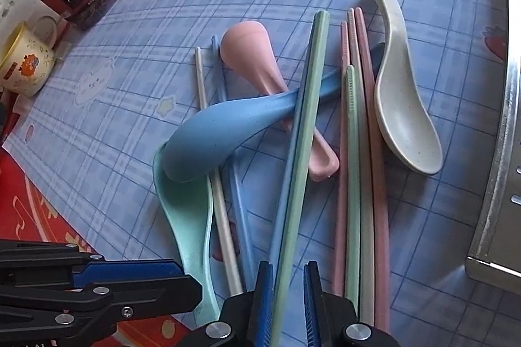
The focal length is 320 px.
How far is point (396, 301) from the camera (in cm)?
13.7
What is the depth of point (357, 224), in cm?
14.2
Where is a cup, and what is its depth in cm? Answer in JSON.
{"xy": [31, 56], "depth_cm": 29.5}
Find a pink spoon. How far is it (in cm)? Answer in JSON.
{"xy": [246, 51], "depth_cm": 18.8}
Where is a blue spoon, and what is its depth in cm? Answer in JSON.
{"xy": [203, 142], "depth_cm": 16.5}
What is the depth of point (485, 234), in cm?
9.6
